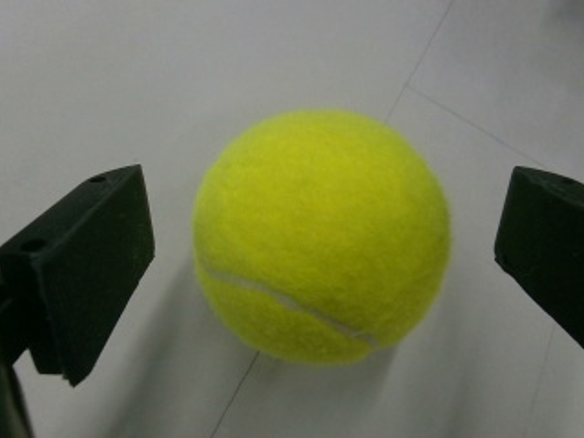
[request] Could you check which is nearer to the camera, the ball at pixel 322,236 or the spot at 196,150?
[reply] ball at pixel 322,236
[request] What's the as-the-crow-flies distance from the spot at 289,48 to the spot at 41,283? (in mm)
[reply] 139
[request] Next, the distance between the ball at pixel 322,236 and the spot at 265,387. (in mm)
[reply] 70
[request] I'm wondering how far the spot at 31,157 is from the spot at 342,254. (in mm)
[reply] 118
